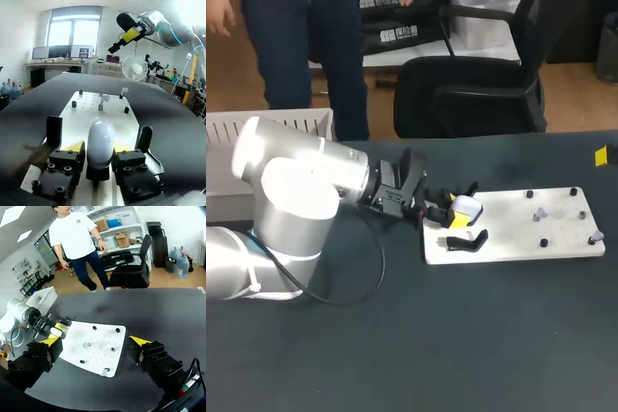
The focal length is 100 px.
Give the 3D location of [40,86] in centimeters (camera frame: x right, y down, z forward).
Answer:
(-25.0, -6.7, 34.3)

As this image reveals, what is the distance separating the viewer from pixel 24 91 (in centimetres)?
204.8

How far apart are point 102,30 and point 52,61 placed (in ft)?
5.347

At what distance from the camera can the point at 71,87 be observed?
0.368 m

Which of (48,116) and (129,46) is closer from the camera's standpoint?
(48,116)

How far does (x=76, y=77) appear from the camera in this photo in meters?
0.515

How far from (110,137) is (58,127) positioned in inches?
2.64

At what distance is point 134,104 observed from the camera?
288 mm

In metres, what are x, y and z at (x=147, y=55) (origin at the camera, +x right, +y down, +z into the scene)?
(0.916, -0.968, 1.756)

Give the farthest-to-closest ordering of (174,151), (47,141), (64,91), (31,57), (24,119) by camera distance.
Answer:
(31,57) → (64,91) → (24,119) → (174,151) → (47,141)

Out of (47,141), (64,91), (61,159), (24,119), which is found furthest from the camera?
(64,91)

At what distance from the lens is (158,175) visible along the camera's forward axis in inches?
3.59

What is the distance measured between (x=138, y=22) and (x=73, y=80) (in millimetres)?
371

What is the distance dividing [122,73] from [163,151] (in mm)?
2337

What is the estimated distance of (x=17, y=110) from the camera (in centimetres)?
17.8

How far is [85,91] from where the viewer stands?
340mm

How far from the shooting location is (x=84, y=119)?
0.595ft

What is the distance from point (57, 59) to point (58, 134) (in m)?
2.370

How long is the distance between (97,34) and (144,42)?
1.375 m

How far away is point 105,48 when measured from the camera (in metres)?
2.532

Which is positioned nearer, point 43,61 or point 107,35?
point 43,61

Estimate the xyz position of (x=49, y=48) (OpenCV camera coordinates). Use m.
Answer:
(-1.417, -1.495, 2.152)

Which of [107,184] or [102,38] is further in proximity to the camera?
[102,38]
